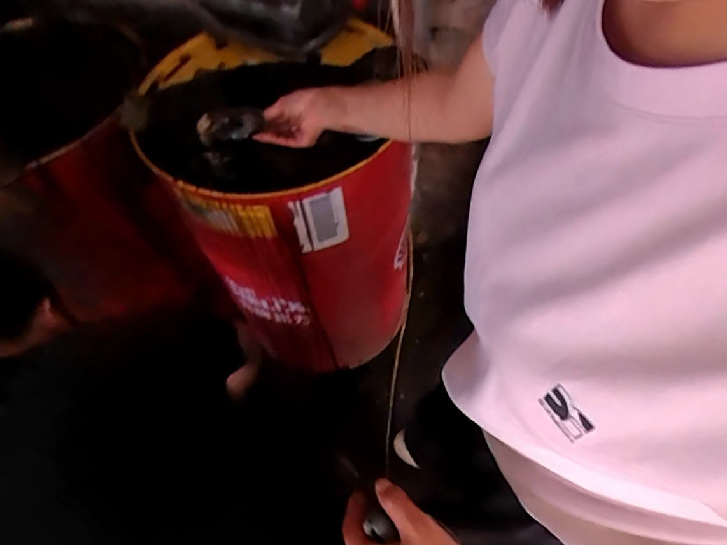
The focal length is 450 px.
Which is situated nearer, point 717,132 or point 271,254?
point 717,132

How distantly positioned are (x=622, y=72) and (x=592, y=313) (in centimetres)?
9.2

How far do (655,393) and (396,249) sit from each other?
99.3 centimetres

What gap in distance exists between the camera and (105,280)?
123.2 centimetres

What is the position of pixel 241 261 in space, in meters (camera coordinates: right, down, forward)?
(-0.254, -0.022, 0.936)

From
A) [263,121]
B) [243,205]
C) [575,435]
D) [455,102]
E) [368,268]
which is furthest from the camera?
[368,268]

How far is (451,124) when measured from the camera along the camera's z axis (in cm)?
50.6

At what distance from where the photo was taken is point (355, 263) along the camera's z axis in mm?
1060

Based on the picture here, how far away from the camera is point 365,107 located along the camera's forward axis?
57.9 centimetres

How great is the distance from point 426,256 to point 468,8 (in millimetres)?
781

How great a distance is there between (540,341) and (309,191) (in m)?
0.60

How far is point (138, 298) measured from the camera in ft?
4.47

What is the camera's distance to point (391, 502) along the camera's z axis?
360 millimetres

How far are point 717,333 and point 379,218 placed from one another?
2.938ft

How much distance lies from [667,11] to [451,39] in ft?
3.51

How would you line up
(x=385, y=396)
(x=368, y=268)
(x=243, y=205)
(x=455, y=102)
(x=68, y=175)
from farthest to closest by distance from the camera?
(x=385, y=396) → (x=368, y=268) → (x=68, y=175) → (x=243, y=205) → (x=455, y=102)

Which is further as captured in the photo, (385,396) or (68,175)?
(385,396)

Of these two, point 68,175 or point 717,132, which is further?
point 68,175

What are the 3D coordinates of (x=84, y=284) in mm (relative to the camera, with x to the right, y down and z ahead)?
(-722, 32, 1163)

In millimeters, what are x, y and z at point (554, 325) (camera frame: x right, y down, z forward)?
(88, 25, 208)

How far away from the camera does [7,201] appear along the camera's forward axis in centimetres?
82.2

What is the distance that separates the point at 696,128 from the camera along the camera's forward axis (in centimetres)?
14.6

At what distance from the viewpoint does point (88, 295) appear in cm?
119.6
